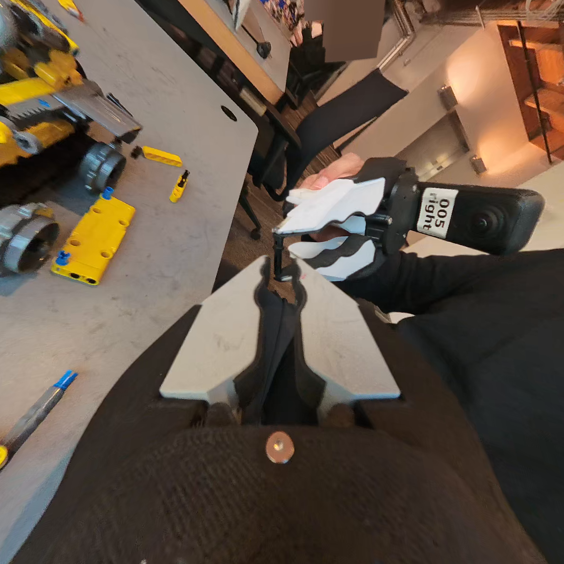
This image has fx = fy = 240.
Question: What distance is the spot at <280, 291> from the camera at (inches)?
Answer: 56.9 in

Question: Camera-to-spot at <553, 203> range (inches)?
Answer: 88.1 in

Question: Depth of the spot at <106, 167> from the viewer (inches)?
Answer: 6.2 in

